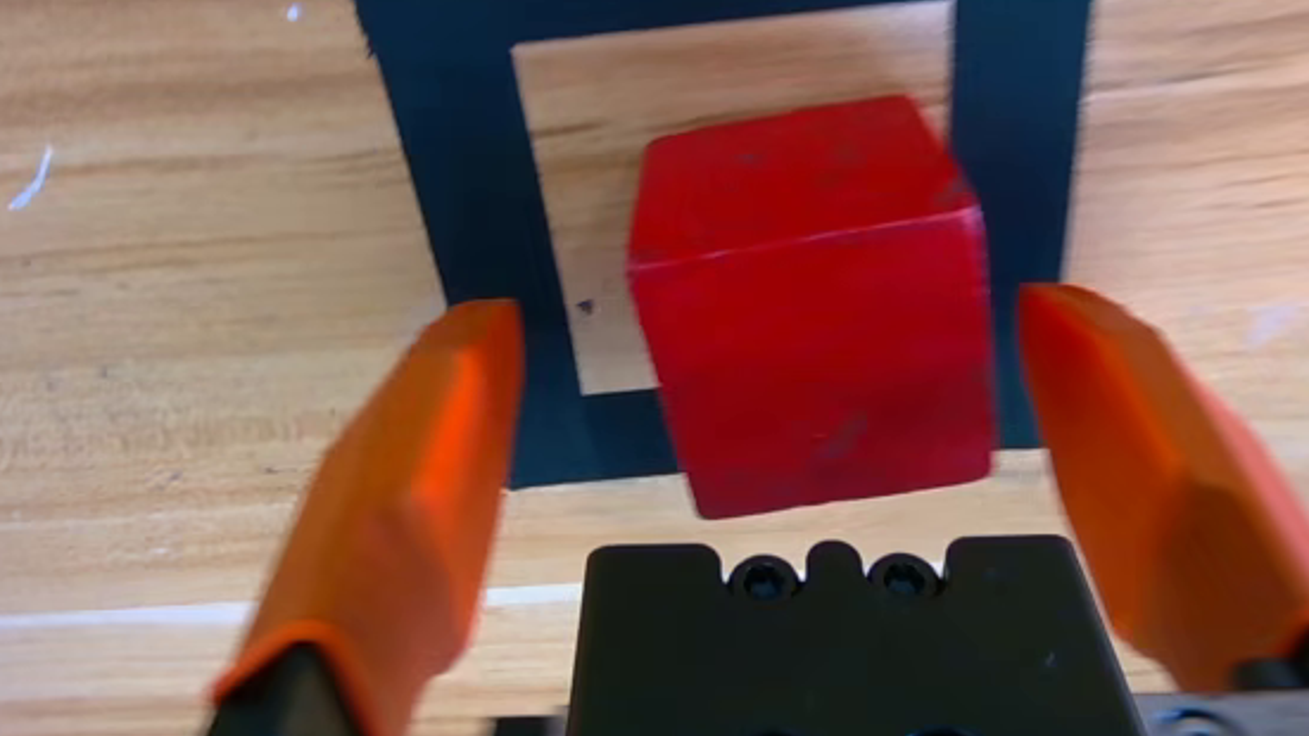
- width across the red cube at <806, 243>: 3.9cm
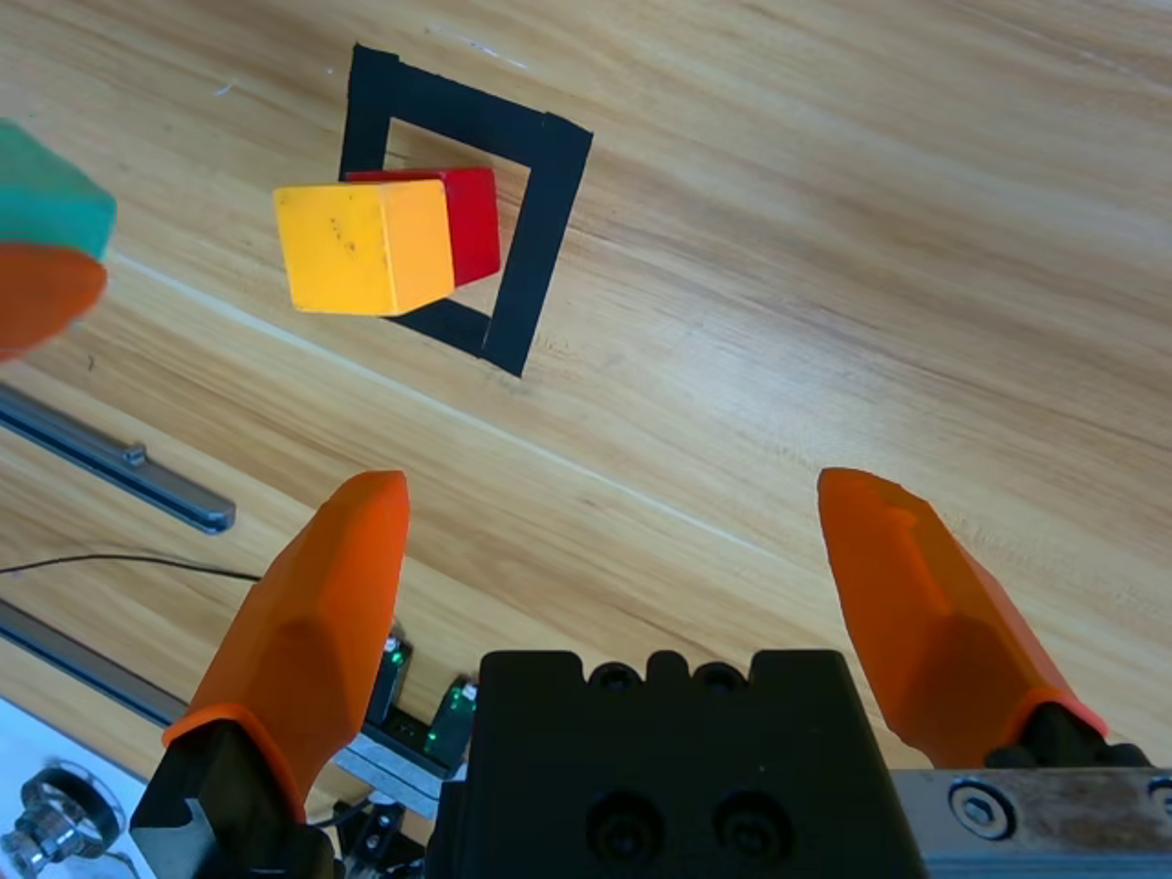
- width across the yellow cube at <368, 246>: 5.3cm
